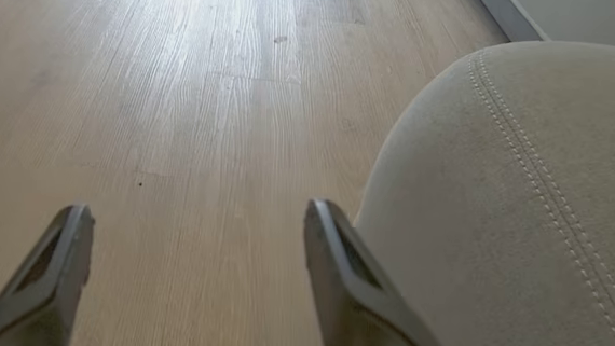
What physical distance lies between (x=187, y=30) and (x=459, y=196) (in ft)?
2.76

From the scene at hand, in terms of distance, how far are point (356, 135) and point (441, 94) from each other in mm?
463

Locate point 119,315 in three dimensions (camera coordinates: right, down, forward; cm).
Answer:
(-20.6, 15.9, 57.3)

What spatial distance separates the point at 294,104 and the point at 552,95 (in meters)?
0.59

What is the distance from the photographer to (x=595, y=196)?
32.3 cm

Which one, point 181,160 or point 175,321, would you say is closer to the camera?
point 175,321

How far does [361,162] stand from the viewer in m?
0.86

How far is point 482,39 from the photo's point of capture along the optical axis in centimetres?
127.7

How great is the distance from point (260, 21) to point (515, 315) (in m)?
0.97

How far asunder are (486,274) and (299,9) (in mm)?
1013

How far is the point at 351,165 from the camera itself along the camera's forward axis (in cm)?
85.3

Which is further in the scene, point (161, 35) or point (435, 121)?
point (161, 35)

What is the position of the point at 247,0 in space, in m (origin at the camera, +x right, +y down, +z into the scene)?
(-0.139, -0.409, 1.242)

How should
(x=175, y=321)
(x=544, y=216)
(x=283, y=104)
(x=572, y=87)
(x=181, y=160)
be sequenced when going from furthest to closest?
1. (x=283, y=104)
2. (x=181, y=160)
3. (x=175, y=321)
4. (x=572, y=87)
5. (x=544, y=216)

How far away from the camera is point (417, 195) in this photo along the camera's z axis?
0.44 meters

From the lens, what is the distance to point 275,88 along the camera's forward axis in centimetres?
97.7

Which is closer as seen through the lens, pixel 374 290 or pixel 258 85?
pixel 374 290

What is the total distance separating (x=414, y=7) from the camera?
137.3cm

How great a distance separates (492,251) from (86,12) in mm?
1004

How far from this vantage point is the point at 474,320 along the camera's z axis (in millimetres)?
346

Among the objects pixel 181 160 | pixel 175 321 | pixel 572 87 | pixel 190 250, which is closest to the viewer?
pixel 572 87

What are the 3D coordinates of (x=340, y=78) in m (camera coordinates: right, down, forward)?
(0.060, -0.182, 1.048)

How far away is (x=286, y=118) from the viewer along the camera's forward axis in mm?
914
